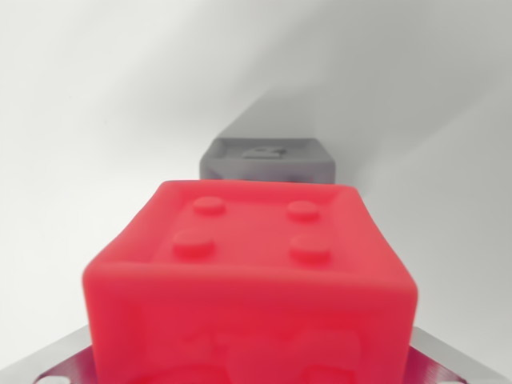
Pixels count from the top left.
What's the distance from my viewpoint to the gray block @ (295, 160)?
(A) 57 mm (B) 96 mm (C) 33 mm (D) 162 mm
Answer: (D) 162 mm
